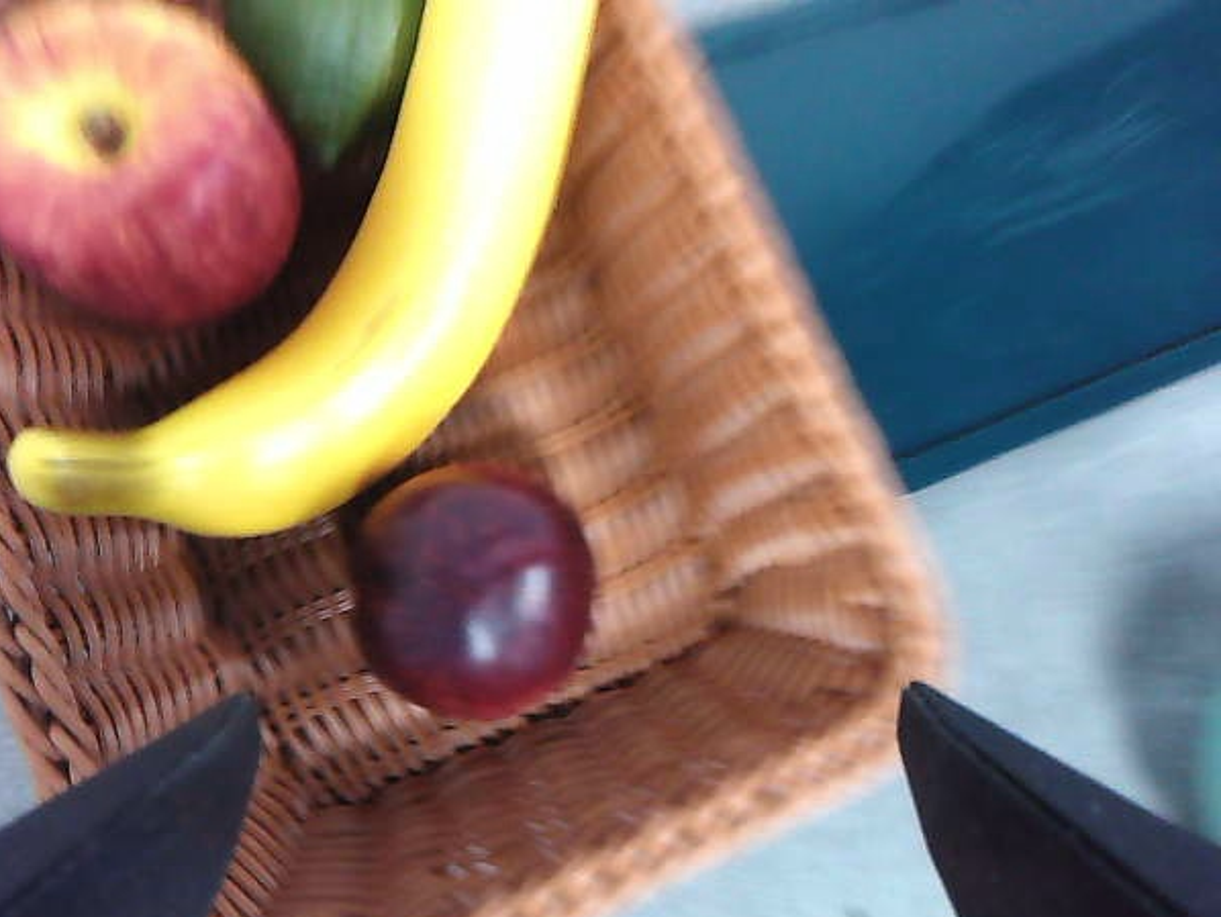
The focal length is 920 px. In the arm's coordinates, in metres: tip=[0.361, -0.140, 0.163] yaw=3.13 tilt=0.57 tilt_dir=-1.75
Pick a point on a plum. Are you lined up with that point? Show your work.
Plum: at (470, 589)
Going straight down, the gripper lands at: (546, 701)
Error right in the picture ≈ -0.016 m
Error up in the picture ≈ 0.024 m
Picture right, in the arm's axes = (cos(yaw), sin(yaw)) = (cos(3.13), sin(3.13)) = (-1.000, 0.012)
Picture up, in the arm's axes = (-sin(yaw), cos(yaw)) = (-0.012, -1.000)
Move = error right · picture right + error up · picture up = -0.016 · (-1.000, 0.012) + 0.024 · (-0.012, -1.000) = (0.016, -0.024) m
Goal = tip + move = (0.361, -0.140) + (0.016, -0.024) = (0.377, -0.164) m
Length of the move = √(0.016² + (-0.024)²) = 0.029 m
Lined up (within 0.02 m)? 0.029 ≥ 0.02, so no
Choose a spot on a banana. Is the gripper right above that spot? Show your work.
Banana: at (374, 307)
Going straight down, the gripper lands at: (546, 701)
Error right in the picture ≈ -0.041 m
Error up in the picture ≈ 0.092 m
Picture right, in the arm's axes = (cos(yaw), sin(yaw)) = (cos(3.13), sin(3.13)) = (-1.000, 0.012)
Picture up, in the arm's axes = (-sin(yaw), cos(yaw)) = (-0.012, -1.000)
Move = error right · picture right + error up · picture up = -0.041 · (-1.000, 0.012) + 0.092 · (-0.012, -1.000) = (0.040, -0.092) m
Goal = tip + move = (0.361, -0.140) + (0.040, -0.092) = (0.401, -0.232) m
Length of the move = √(0.040² + (-0.092)²) = 0.100 m
Lined up (within 0.02 m)? 0.100 ≥ 0.02, so no
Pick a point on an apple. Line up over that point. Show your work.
Apple: at (125, 162)
Going straight down, the gripper lands at: (546, 701)
Error right in the picture ≈ -0.089 m
Error up in the picture ≈ 0.110 m
Picture right, in the arm's axes = (cos(yaw), sin(yaw)) = (cos(3.13), sin(3.13)) = (-1.000, 0.012)
Picture up, in the arm's axes = (-sin(yaw), cos(yaw)) = (-0.012, -1.000)
Move = error right · picture right + error up · picture up = -0.089 · (-1.000, 0.012) + 0.110 · (-0.012, -1.000) = (0.088, -0.111) m
Goal = tip + move = (0.361, -0.140) + (0.088, -0.111) = (0.449, -0.251) m
Length of the move = √(0.088² + (-0.111)²) = 0.142 m
Lined up before the move (within 0.02 m)? 0.142 ≥ 0.02, so no
